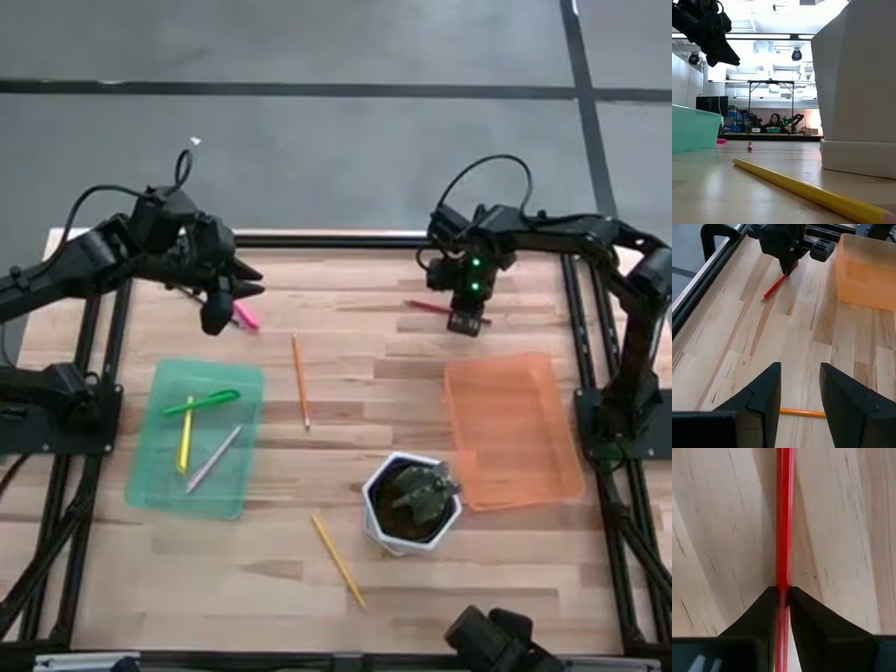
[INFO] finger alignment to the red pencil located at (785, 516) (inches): left: 0.1 / up: 1.6
